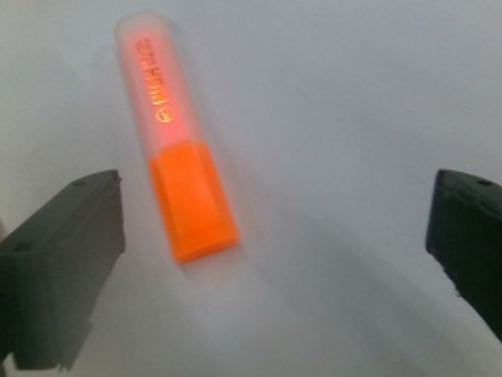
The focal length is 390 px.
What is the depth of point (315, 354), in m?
0.12
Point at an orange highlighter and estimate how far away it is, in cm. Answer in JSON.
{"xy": [198, 222], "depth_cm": 13.7}
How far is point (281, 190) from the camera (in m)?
0.15
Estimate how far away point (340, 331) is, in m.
0.13
